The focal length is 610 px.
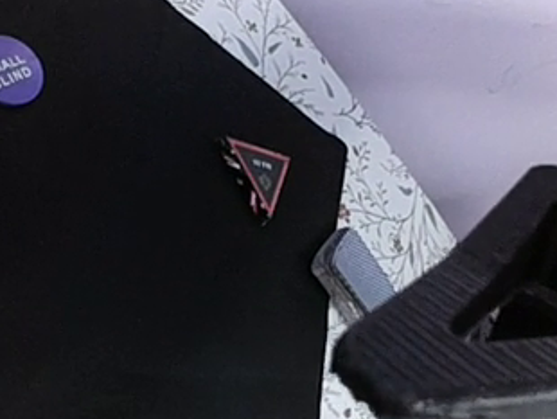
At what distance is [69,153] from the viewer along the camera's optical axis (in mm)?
339

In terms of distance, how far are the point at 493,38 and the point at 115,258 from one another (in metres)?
0.448

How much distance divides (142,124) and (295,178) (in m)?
0.142

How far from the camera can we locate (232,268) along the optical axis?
0.397 m

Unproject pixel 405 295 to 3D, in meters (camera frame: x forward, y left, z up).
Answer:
(0.081, -0.017, -0.012)

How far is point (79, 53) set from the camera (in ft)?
1.222

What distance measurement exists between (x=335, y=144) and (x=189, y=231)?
20.6 centimetres

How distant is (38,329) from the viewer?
0.283 meters

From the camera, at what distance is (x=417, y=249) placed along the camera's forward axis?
58.1 centimetres

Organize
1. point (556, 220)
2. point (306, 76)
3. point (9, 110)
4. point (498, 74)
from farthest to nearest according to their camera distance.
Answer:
point (498, 74)
point (306, 76)
point (9, 110)
point (556, 220)

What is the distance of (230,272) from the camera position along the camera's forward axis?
39.3 centimetres

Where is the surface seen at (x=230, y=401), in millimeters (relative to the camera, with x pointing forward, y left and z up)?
(351, 29, -114)

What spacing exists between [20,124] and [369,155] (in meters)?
0.352

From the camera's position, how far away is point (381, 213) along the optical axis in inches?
21.99

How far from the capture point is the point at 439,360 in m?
0.068

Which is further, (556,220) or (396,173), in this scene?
(396,173)

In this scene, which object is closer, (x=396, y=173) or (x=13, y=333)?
(x=13, y=333)

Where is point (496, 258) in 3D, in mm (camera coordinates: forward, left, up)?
(91, -34, -7)

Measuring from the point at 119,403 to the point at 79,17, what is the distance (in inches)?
9.84

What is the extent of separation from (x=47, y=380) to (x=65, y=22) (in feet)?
0.748

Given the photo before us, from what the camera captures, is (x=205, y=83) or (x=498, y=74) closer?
(x=205, y=83)

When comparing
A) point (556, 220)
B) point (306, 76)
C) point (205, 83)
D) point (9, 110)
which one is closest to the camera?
point (556, 220)

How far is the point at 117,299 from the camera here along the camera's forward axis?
0.324 metres
